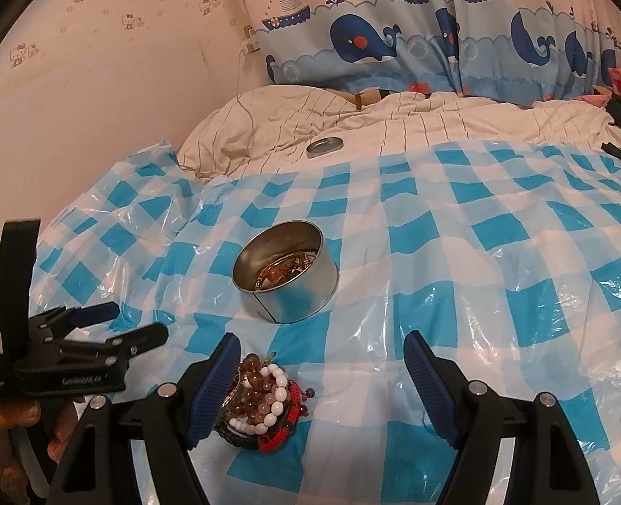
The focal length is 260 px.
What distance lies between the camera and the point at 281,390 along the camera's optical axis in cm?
15.3

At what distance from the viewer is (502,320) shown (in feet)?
0.52

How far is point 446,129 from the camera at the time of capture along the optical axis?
1.800 feet

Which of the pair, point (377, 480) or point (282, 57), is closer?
point (377, 480)

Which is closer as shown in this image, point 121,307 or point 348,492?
point 348,492

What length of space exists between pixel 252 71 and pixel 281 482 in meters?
1.31

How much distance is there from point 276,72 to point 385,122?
1.871 ft

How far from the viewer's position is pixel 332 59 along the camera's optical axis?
0.82 metres

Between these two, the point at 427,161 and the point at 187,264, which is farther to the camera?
the point at 427,161

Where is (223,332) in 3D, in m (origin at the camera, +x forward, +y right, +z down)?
(0.251, -0.090, 0.080)

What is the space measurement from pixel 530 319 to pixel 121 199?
66.0cm

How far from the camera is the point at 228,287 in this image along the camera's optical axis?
0.976ft

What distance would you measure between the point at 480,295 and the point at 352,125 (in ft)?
2.28

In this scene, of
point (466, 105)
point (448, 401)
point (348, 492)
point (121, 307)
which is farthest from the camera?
point (466, 105)

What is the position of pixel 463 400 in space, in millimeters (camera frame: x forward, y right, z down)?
(64, 48, 46)

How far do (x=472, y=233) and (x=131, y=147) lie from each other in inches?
38.89

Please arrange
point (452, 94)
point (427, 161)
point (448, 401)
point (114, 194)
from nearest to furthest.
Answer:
point (448, 401) < point (427, 161) < point (114, 194) < point (452, 94)

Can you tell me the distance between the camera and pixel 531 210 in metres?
0.22

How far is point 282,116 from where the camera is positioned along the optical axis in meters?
0.85

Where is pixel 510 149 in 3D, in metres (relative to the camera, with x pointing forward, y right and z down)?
(0.361, 0.371, -0.203)

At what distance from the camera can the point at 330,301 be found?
245 mm

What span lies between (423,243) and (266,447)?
0.705 feet

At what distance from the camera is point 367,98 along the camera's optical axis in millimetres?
836
